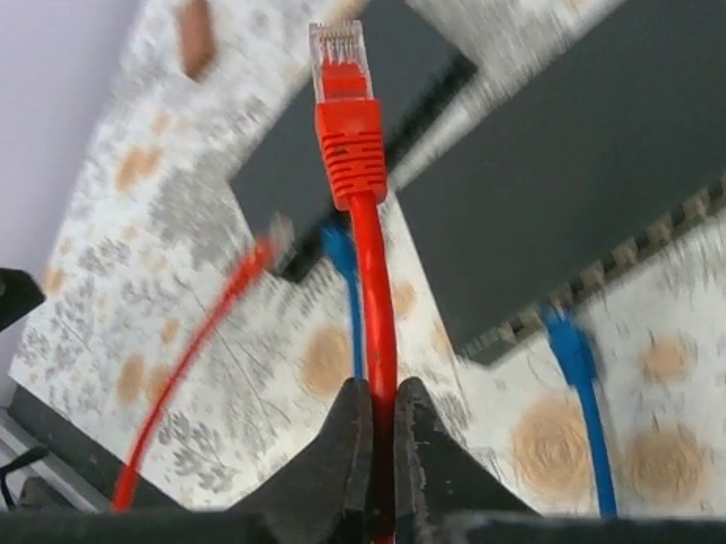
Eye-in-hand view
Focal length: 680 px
Query: The switch at (x=620, y=146) is less than 50 cm from camera, true?
(A) No (B) Yes
Result: B
Query: Is point (x=312, y=392) nearer the camera than point (x=670, y=22), or is it the reverse?
(A) point (x=670, y=22) (B) point (x=312, y=392)
Result: A
Query: Answer this for the image: the plug at (x=341, y=76) closer to the camera than point (x=193, y=193)?
(A) Yes (B) No
Result: A
Query: Could you tell me how far apart the plug at (x=341, y=76) and the switch at (x=620, y=146) really are?
(A) 32.8 cm (B) 15.0 cm (C) 71.9 cm
Result: B
Query: So how far away from us is point (x=192, y=466) in this picture?
(A) 42.4 cm (B) 23.4 cm
Result: A
Query: Which would the camera see as farther away: point (x=598, y=356) or point (x=61, y=5)?
(A) point (x=61, y=5) (B) point (x=598, y=356)
Result: A
Query: What depth would a depth sensor at the camera report for point (x=559, y=206)?
(A) 7.6 cm (B) 49.8 cm (C) 14.2 cm (D) 26.6 cm
Result: D
